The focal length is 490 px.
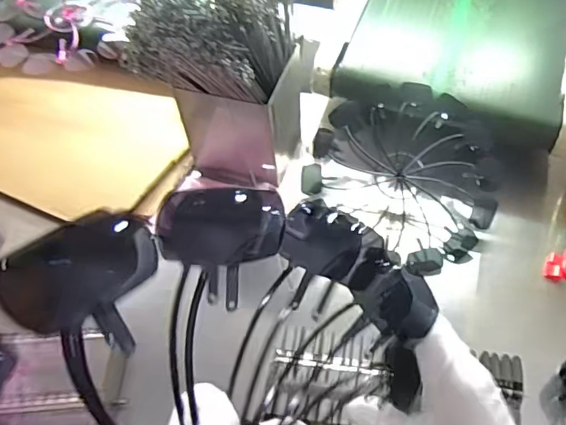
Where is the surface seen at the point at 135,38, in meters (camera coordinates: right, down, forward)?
(-0.178, -0.222, 0.636)

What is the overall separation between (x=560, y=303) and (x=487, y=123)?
0.31 metres

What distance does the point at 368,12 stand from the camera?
0.91 metres

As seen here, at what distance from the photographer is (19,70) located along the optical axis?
0.99 m

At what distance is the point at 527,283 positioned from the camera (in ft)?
2.44

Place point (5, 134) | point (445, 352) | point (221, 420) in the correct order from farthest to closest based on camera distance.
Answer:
point (5, 134), point (445, 352), point (221, 420)

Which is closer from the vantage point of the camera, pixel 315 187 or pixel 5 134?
pixel 315 187

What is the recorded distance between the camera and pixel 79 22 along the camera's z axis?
99.6 cm

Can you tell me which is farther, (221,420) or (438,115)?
(438,115)

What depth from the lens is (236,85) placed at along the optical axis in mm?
662

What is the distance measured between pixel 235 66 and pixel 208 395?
1.427ft

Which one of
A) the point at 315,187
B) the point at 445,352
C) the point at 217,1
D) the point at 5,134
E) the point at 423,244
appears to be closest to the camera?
the point at 445,352

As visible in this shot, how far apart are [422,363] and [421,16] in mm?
767

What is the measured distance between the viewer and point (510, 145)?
783 mm

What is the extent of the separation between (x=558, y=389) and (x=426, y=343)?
1.438 feet

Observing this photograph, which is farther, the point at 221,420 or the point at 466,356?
the point at 466,356

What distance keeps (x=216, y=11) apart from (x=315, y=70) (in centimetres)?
30.9

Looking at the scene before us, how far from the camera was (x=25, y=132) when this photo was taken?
104.3 cm

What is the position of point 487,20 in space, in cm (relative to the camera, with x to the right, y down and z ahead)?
(39.8, -37.2, 86.2)

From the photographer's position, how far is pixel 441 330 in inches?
13.68

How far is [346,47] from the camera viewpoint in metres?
0.88

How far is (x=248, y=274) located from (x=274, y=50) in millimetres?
431

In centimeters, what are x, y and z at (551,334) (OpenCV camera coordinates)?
(41.4, 18.8, 70.9)
